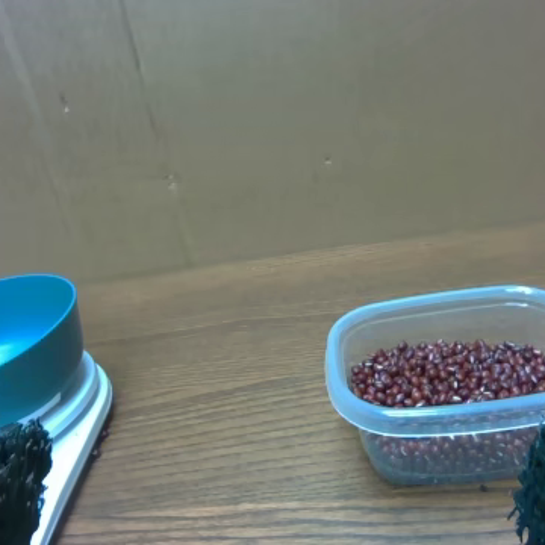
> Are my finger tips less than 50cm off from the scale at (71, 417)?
Yep
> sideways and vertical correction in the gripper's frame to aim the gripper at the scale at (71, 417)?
15.9cm left, 17.1cm down
